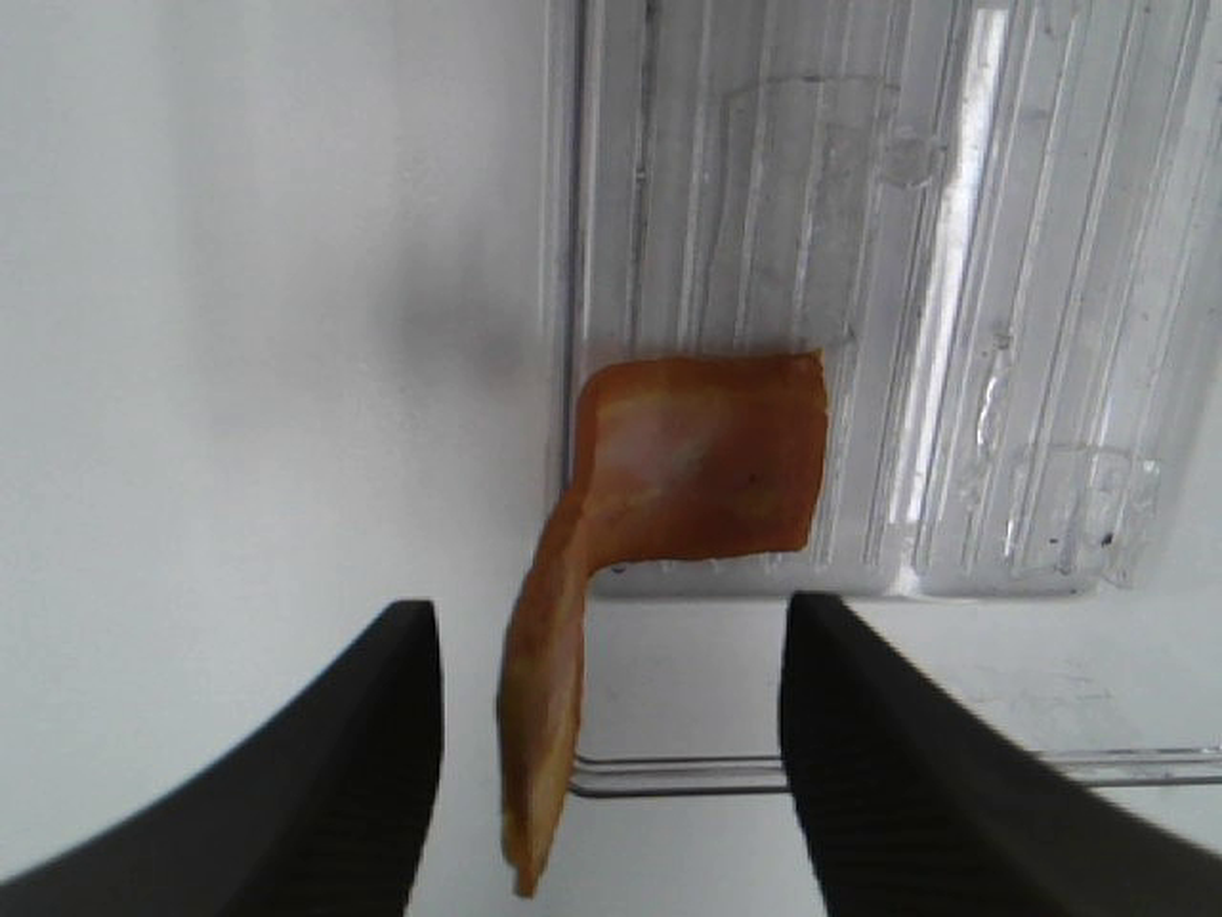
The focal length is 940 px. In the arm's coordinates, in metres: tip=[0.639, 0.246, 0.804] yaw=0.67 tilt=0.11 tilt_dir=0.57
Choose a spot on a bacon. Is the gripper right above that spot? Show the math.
Bacon: pixel (697, 461)
Going straight down, the gripper lands at: (563, 450)
Offset right in the picture ≈ 0.027 m
Offset up in the picture ≈ -0.003 m
Picture right, in the arm's axes = (cos(yaw), sin(yaw)) = (cos(0.67), sin(0.67)) = (0.784, 0.621)
Picture up, in the arm's axes = (-sin(yaw), cos(yaw)) = (-0.621, 0.784)
Move = offset right × picture right + offset up × picture up = 0.027 × (0.784, 0.621) + (-0.003) × (-0.621, 0.784) = (0.023, 0.014) m
Target = tip + move = (0.639, 0.246) + (0.023, 0.014) = (0.662, 0.260) m
Distance to move = √(0.023² + 0.014²) = 0.027 m
Lined up (within 0.02 m)? 0.027 ≥ 0.02, so no
